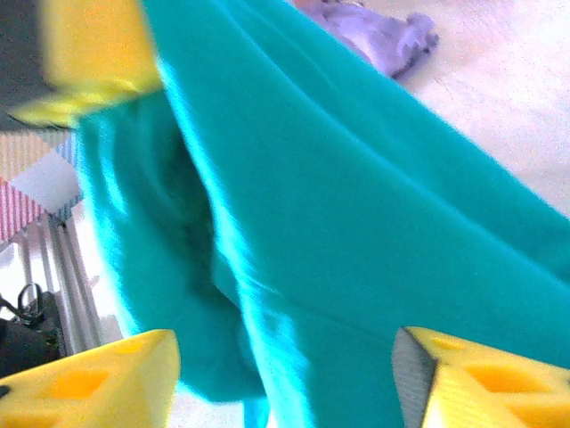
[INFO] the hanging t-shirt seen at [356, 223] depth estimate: 11.3 cm.
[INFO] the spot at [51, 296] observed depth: 45.5 cm.
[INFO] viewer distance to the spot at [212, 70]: 9.1 cm.
